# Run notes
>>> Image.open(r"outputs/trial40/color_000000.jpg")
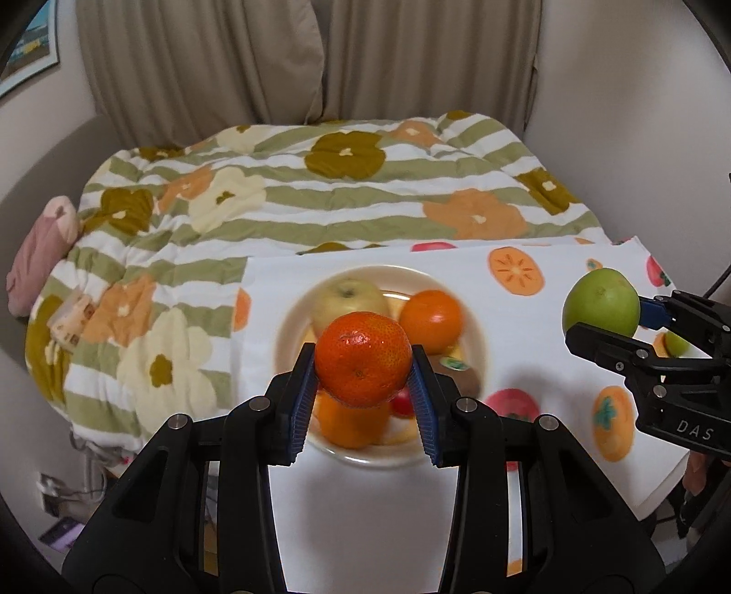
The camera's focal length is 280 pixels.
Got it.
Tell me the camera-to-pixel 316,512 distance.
17.3 centimetres
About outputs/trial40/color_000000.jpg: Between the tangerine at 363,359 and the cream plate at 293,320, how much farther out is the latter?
16.8 centimetres
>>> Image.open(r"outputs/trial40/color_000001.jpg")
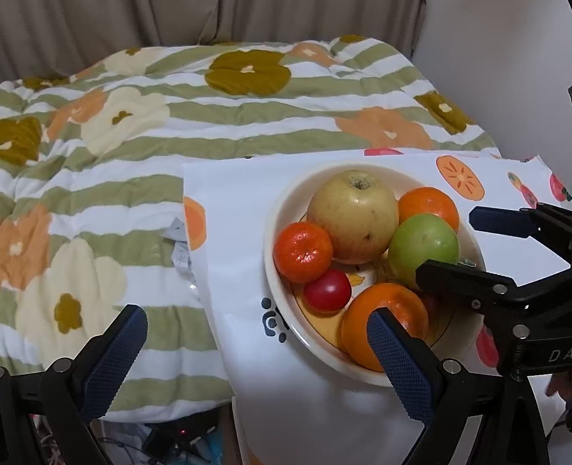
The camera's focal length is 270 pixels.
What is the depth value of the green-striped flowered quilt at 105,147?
53.9 centimetres
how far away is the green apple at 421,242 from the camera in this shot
16.0 centimetres
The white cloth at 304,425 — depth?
15.0 centimetres
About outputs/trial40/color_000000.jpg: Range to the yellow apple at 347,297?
23.5 centimetres
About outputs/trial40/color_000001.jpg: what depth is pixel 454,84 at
97.7 centimetres
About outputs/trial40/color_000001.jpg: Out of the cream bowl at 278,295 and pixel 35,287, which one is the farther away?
pixel 35,287
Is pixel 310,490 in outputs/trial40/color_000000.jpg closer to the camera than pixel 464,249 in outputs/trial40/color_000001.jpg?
yes
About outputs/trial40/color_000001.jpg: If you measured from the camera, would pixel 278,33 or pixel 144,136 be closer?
pixel 144,136
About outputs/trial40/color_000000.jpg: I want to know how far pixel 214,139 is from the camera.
101.5 centimetres
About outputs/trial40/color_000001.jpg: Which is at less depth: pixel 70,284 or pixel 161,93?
pixel 70,284
